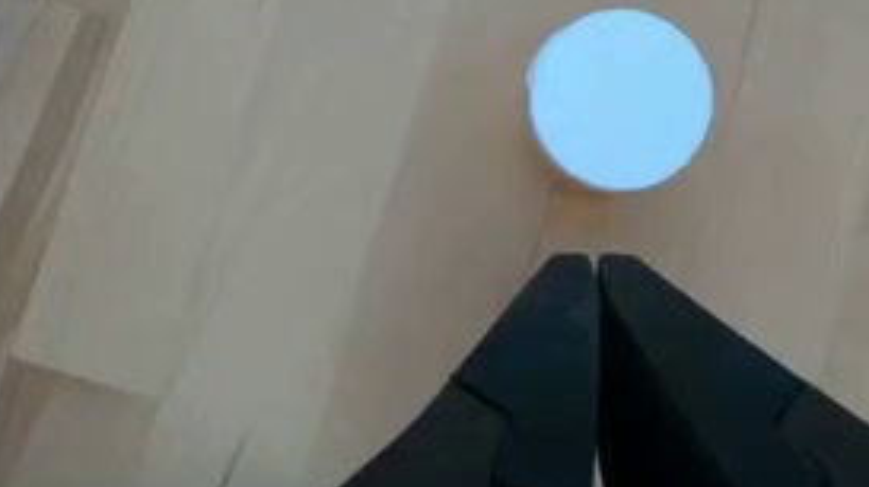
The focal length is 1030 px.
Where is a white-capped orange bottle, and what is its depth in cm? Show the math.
Position in the image: (619, 100)
Endpoints: (528, 106), (716, 92)
Span in the image = √((716 − 528)² + (106 − 92)²) = 189 px
True span ≈ 4.6 cm
Distance from the camera = focal length × true span ÷ span in the image = 1030 × 4.6 ÷ 189 = 25.1 cm
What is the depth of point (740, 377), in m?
0.077
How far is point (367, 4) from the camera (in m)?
0.320
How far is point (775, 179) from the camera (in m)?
0.319
